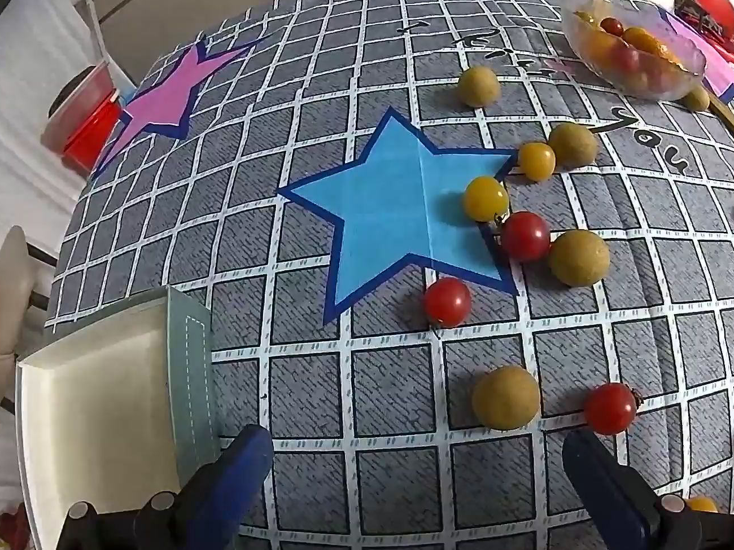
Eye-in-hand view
Let's figure out how wide the longan is. Use centimetres. Leave out the unit. 2.6
depth from camera for the red tomato
Use centimetres. Leave out the unit. 11.8
